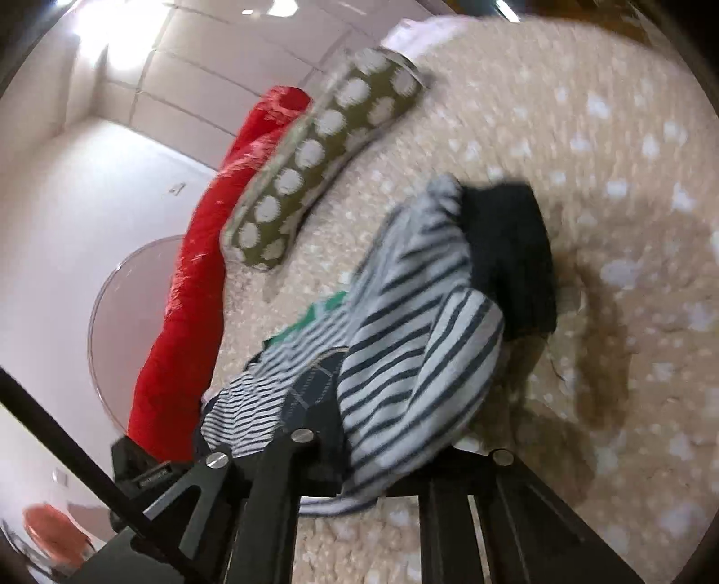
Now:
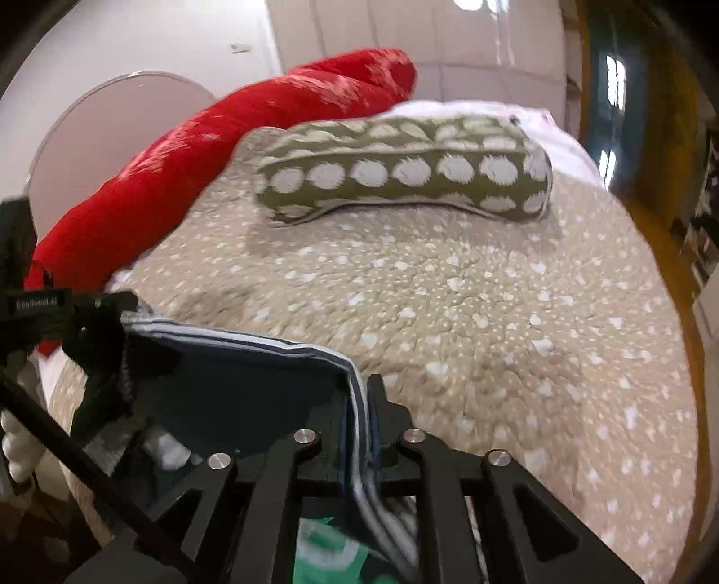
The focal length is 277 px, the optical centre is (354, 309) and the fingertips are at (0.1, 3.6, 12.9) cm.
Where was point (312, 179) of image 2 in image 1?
[261, 220]
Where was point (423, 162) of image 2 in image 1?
[309, 141]
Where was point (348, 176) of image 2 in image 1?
[279, 197]
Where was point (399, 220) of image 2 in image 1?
[336, 190]
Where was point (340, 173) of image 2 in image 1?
[273, 199]
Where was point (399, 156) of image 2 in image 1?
[293, 153]
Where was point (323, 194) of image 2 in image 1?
[277, 222]
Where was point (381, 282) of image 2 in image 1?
[340, 237]
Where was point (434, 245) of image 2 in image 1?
[361, 180]
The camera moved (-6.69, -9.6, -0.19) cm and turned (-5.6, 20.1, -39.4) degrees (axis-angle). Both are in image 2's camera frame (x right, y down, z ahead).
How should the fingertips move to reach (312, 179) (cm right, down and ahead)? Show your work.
Match in image 1: (261, 220)
Lens distortion: small
Without the rotation = (261, 220) rotated by (5.6, -20.1, 39.4) degrees = (247, 91)
Disparity in y = 91 - 179 = -88 px
Pixels from centre = 91 - 309 = -218 px
Depth = (focal length * move down - pixels from centre * move ahead) / disparity = (277 * (-9.6) - (-218) * (-0.19)) / (-88) = (-2659.2 - 41.42) / (-88) = -2700.62 / (-88) = 30.7 cm
Right of the camera: about -5.1 cm
Down from the camera: about -15.8 cm
From the fingertips = (right, down, depth) - fingertips = (-5.1, -15.8, 30.7) - (0.1, 3.6, 12.9) = (-5.2, -19.4, 17.8) cm
Between the fingers? no
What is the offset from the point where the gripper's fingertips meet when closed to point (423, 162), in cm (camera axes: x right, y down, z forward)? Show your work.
Match in image 1: (309, 141)
Lens distortion: too large to triangulate
Depth by eye: about 26.7 cm
Right of the camera: about 7.7 cm
Down from the camera: about -16.2 cm
From the fingertips = (right, down, depth) - fingertips = (7.7, -16.2, 26.7) - (0.1, 3.6, 12.9) = (7.6, -19.8, 13.8) cm
Between the fingers? no
